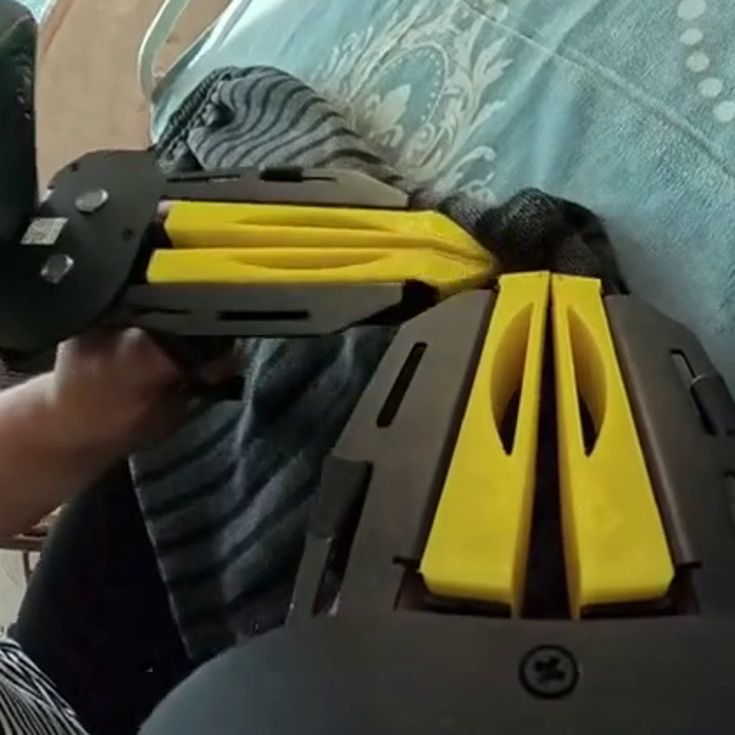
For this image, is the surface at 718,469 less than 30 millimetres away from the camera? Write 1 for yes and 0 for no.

0

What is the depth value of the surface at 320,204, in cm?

16.2 centimetres

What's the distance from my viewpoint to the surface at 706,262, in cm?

12.2 centimetres

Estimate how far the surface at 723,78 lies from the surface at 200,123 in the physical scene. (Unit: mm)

377 millimetres

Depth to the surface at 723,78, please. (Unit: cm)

11.7 centimetres

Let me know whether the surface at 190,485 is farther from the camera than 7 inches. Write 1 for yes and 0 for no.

1

